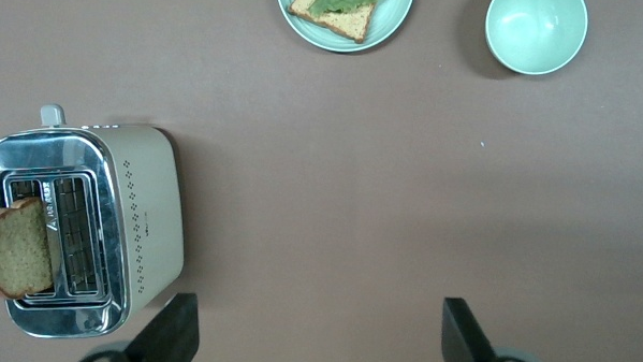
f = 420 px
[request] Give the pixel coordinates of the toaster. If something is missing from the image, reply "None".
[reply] (91, 228)
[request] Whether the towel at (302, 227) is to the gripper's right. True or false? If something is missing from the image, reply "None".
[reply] None
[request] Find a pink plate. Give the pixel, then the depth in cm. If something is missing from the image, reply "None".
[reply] None
